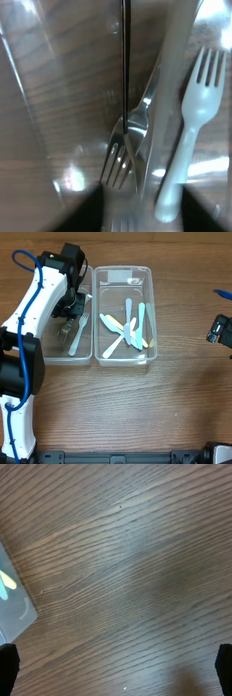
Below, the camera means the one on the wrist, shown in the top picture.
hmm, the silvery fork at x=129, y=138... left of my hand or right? It's left for the silvery fork at x=129, y=138.
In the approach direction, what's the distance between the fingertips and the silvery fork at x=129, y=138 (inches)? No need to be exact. Approximately 3 inches.
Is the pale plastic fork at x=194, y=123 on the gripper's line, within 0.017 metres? No.
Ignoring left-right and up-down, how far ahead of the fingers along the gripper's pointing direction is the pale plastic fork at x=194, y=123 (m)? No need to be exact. Approximately 0.07 metres.
